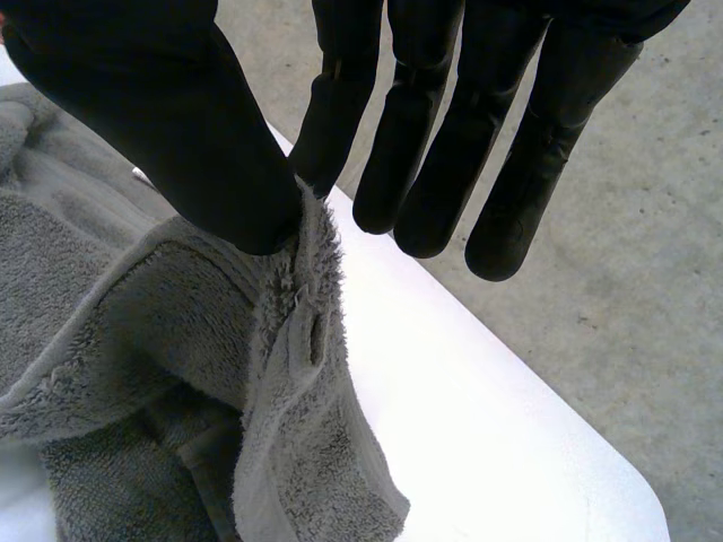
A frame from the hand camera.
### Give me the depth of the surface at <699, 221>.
roughly 54.3 centimeters

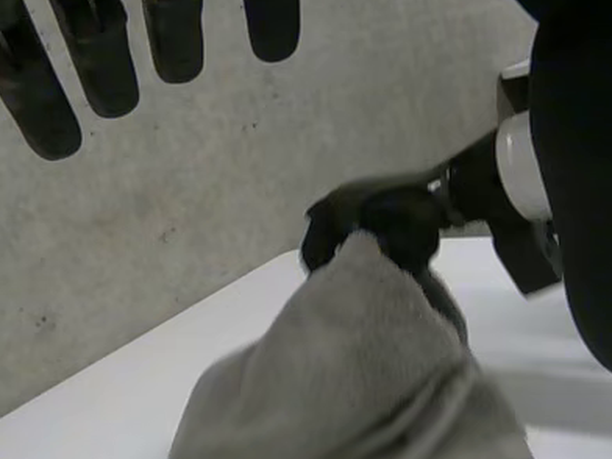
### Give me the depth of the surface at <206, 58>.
roughly 91.9 centimeters

